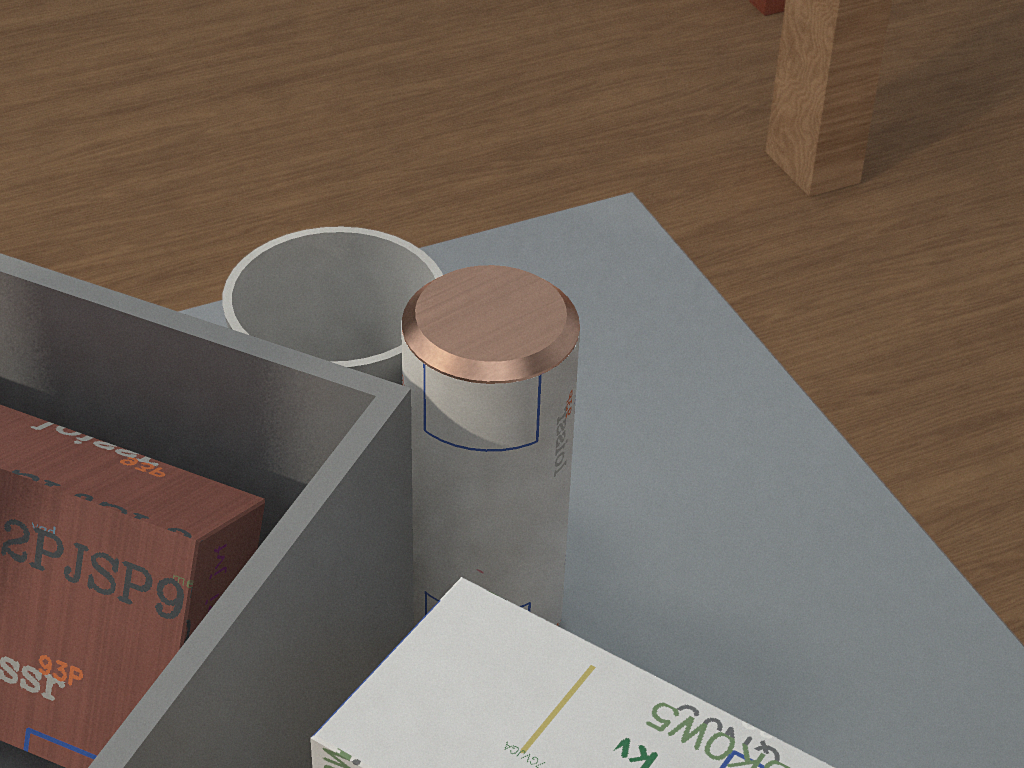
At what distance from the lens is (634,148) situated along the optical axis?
2.064 m

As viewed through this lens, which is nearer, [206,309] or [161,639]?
[161,639]

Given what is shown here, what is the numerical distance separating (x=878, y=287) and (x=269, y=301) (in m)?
1.322

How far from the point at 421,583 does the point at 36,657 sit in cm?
12.3

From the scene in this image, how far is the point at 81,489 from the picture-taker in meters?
0.569

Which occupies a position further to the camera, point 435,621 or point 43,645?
point 43,645

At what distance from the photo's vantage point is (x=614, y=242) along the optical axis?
32.51 inches

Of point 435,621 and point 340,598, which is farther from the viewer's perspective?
point 340,598

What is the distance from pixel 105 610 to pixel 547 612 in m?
0.148

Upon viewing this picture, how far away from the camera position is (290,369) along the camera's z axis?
0.578 meters

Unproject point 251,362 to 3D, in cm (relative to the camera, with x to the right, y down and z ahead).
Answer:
(-7.8, -0.6, 58.4)

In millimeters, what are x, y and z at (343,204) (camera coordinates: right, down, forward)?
(-171, -182, 1977)

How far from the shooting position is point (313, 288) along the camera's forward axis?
66.0 centimetres

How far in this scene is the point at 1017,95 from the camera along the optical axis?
2160mm

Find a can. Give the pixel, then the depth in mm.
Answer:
[491, 434], 574 mm

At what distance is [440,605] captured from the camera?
463 millimetres

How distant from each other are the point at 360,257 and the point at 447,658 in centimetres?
23.2

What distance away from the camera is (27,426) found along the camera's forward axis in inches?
23.80
